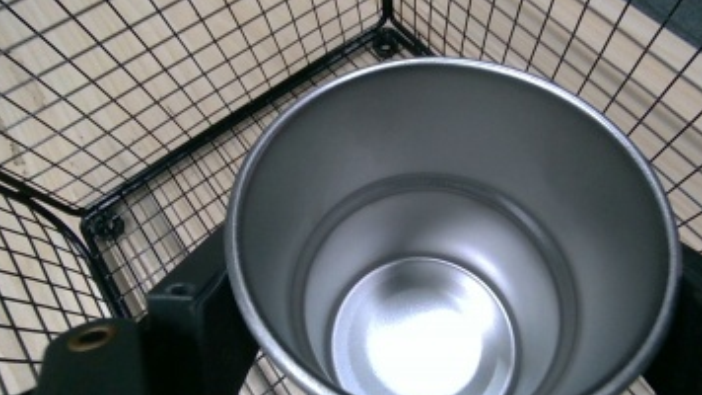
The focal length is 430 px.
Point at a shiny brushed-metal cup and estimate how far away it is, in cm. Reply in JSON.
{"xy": [454, 253], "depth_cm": 12.1}
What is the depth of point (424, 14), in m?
0.26
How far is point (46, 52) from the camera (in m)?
0.27
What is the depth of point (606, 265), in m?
0.09
